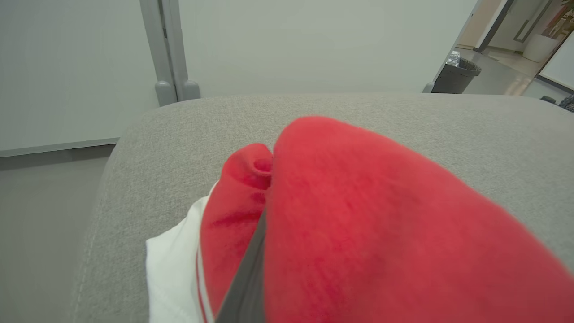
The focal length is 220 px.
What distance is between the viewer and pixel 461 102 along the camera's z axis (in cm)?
38.9

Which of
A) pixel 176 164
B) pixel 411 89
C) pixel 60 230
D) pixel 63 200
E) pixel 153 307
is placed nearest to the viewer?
pixel 153 307

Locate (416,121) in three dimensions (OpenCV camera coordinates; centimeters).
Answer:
(18.6, -5.6, 30.9)

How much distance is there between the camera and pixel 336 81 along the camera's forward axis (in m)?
0.74

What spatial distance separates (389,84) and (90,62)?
90.8 cm

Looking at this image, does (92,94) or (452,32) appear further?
(452,32)

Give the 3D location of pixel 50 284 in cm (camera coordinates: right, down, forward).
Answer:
(-45.7, 24.0, 39.7)

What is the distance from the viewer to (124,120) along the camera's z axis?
1.931 ft

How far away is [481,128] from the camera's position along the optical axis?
31.8 cm

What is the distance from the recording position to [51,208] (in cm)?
50.8

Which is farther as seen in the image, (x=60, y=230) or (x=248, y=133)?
(x=60, y=230)

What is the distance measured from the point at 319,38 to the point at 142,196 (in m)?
0.62

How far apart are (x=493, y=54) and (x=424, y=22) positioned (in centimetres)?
338.6

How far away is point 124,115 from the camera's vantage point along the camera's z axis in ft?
1.91

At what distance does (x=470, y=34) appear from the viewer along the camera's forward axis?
270.8 centimetres

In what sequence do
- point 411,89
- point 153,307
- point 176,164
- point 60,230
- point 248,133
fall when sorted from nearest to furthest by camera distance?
point 153,307, point 176,164, point 248,133, point 60,230, point 411,89

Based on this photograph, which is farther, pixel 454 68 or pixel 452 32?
pixel 454 68

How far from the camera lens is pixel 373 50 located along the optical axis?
2.325ft

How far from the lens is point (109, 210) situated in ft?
0.60

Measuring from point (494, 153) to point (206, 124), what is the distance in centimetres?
36.1

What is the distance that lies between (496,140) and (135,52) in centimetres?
70.9

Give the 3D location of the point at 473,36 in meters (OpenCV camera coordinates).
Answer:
(2.451, -1.637, 2.752)

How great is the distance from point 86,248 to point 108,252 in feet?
0.10
